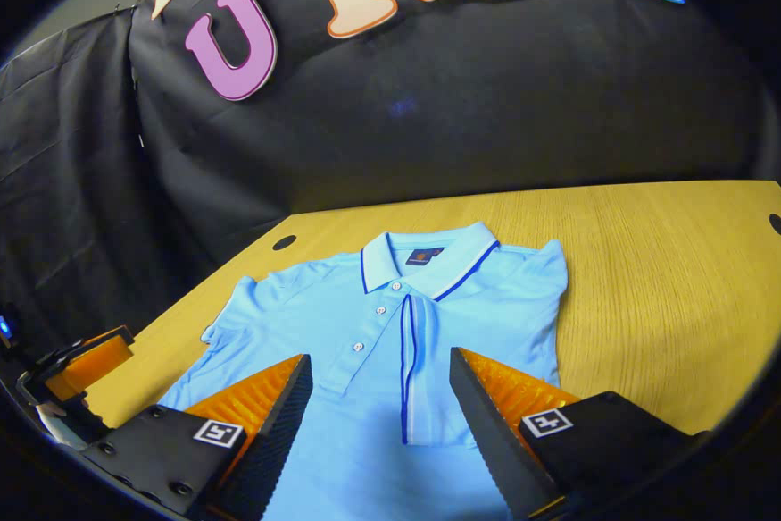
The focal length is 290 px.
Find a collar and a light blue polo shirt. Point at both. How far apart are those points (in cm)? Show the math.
Collar: at (470, 242), depth: about 30.0 cm
Light blue polo shirt: at (451, 309), depth: about 22.5 cm
Offset across the image: about 7.3 cm
Depth offset = 30.0 - 22.5 = 7.5 cm
Total distance = sqrt(offset across the image^2 + depth offset^2) = sqrt(7.3^2 + 7.5^2) = 10.5 cm
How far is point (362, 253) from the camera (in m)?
0.367
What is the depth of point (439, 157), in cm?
41.2
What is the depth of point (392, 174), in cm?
46.4
